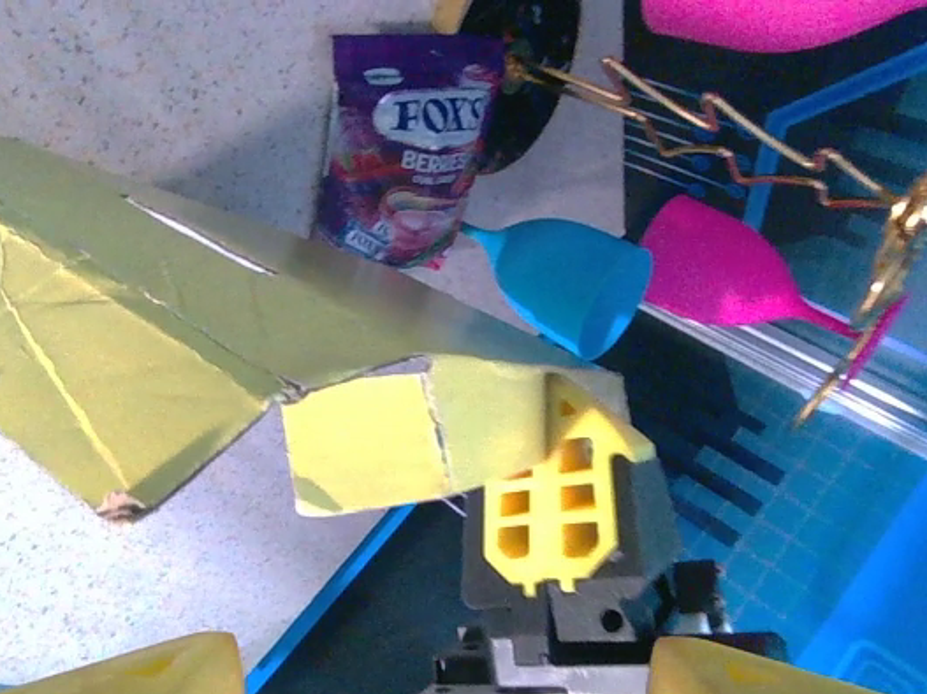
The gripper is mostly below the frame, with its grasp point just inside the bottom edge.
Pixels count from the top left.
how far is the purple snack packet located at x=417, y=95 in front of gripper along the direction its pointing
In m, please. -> approximately 0.378 m
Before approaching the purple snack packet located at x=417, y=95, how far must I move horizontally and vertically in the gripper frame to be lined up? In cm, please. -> 1.8 cm left, then 6.1 cm up
